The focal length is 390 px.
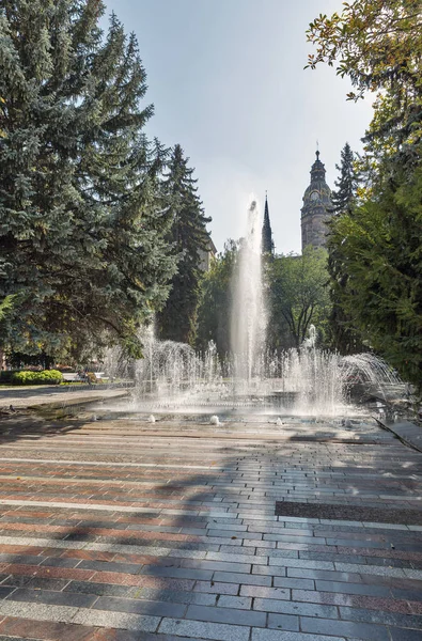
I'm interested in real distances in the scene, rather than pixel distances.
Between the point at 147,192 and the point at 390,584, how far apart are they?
30.5 ft

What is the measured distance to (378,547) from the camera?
3.08m

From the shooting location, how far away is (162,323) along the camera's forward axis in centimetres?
2667

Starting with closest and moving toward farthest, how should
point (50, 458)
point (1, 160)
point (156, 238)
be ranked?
1. point (50, 458)
2. point (1, 160)
3. point (156, 238)

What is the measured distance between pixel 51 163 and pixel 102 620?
10340 mm

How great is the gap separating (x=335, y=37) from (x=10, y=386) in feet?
66.1

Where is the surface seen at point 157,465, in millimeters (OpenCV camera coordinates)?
(-739, 2004, 5434)

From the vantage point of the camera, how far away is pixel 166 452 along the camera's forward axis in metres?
6.17

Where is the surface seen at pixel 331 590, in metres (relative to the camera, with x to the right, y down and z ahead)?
(0.77, 1.72, 2.51)

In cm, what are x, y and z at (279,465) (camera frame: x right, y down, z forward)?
(95, 202, 548)

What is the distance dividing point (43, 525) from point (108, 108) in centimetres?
1125

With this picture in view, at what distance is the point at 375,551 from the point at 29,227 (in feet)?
27.3

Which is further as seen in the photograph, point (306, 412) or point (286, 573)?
point (306, 412)

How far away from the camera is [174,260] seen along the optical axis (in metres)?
10.9

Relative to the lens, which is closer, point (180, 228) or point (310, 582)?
point (310, 582)

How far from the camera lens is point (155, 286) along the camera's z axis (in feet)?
34.2

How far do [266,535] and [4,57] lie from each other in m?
9.98

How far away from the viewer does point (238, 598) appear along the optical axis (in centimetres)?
242

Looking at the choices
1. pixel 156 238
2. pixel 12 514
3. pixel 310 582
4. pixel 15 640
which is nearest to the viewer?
pixel 15 640

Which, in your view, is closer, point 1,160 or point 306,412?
point 1,160

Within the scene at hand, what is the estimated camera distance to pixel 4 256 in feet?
29.0

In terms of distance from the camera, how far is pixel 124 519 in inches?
142

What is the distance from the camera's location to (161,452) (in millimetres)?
6176
